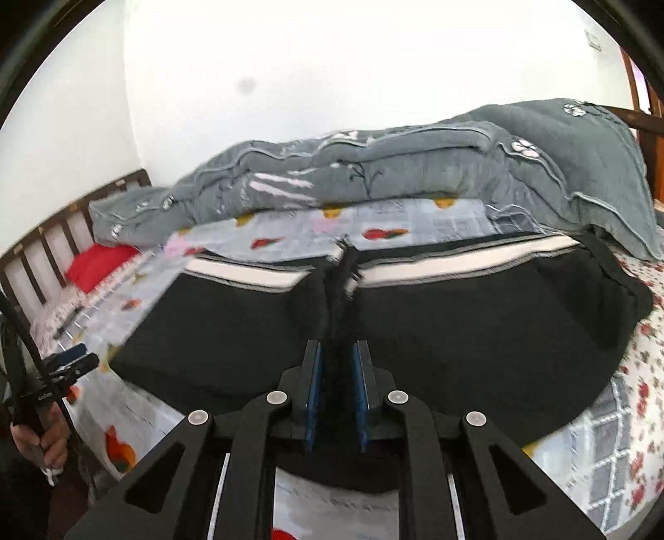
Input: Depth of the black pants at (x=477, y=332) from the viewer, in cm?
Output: 20.0
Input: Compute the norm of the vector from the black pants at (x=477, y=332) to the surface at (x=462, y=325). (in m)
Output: 0.017
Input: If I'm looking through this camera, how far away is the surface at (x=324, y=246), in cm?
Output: 45.3
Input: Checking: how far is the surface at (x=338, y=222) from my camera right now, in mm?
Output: 528
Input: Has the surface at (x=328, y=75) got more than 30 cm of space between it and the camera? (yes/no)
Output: yes
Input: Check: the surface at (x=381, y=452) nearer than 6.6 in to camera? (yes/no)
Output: yes
